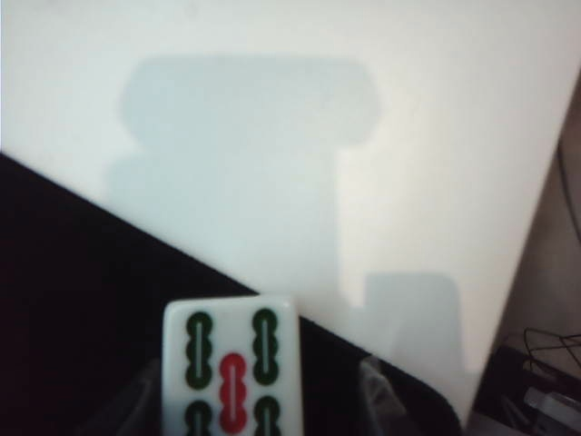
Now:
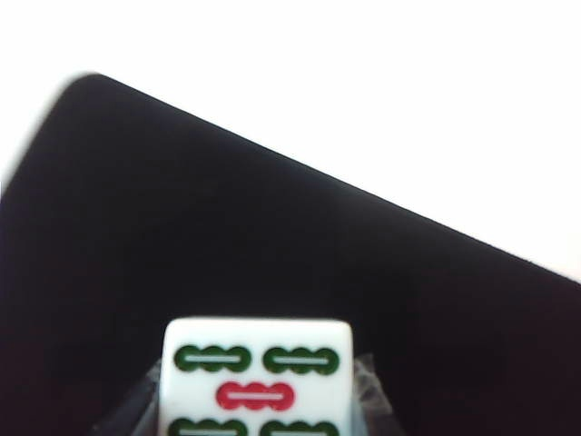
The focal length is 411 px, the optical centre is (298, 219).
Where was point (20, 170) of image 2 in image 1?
out of view
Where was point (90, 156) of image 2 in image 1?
out of view
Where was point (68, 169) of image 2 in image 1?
out of view
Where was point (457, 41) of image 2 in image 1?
out of view
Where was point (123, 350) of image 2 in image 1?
out of view
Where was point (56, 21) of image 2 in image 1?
out of view
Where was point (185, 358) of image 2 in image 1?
moved
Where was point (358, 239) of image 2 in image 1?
[56, 281]
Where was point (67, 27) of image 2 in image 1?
out of view
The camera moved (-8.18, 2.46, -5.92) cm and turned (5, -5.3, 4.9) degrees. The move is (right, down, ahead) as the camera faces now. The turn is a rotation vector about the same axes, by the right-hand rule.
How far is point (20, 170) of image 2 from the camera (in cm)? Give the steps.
In image 1: out of view, so can't triangulate
Depth by eye ≈ 18.8 cm
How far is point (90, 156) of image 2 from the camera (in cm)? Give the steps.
In image 1: out of view, so can't triangulate
Depth by eye ≈ 18.9 cm
